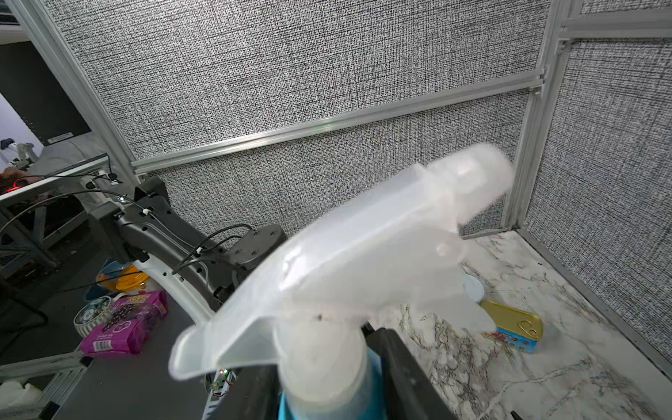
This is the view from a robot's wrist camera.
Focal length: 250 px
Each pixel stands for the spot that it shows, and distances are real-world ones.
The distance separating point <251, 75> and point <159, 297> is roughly 63 cm.
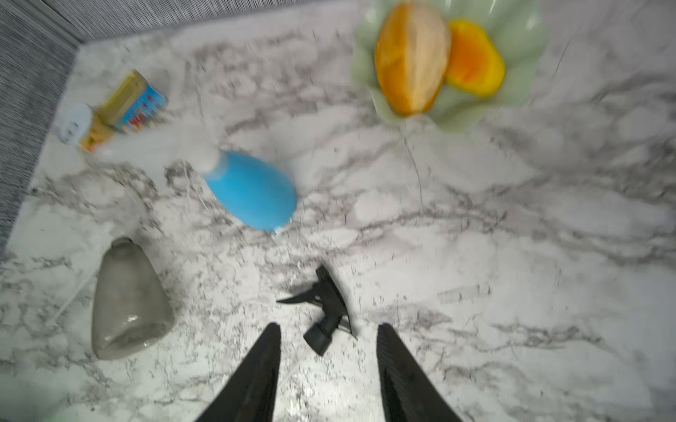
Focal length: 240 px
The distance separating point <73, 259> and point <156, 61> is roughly 41 cm.
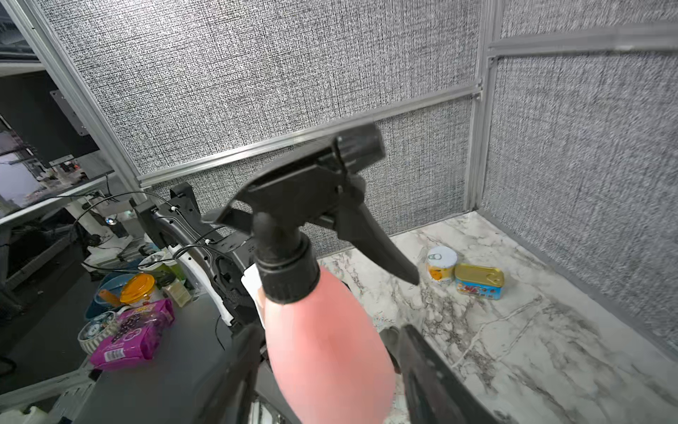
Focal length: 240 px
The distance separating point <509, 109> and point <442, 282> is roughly 48 cm.
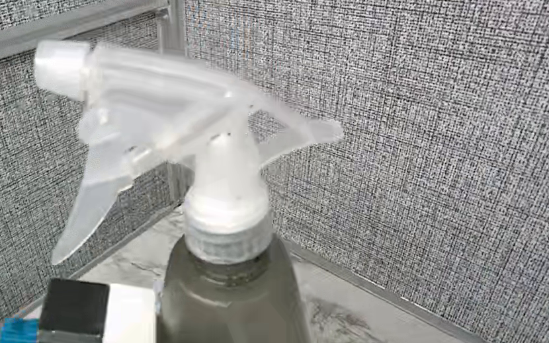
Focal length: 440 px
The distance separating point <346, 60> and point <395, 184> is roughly 18 cm.
